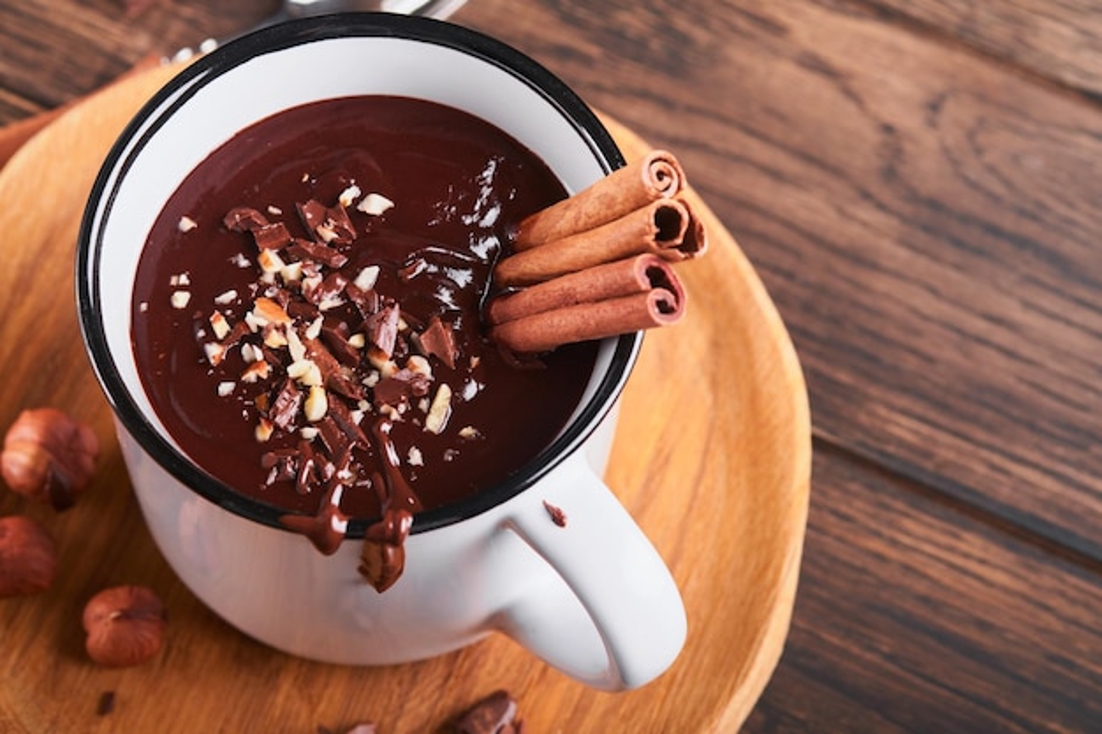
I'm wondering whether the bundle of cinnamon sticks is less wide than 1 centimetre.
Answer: Nope.
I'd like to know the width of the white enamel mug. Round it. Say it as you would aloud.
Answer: Nine centimetres.
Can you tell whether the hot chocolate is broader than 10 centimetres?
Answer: Nope.
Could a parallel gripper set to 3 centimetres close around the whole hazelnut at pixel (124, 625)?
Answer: Yep.
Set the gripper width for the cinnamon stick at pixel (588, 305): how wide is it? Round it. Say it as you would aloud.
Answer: One centimetre.
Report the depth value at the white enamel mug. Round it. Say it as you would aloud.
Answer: Thirty-two centimetres.
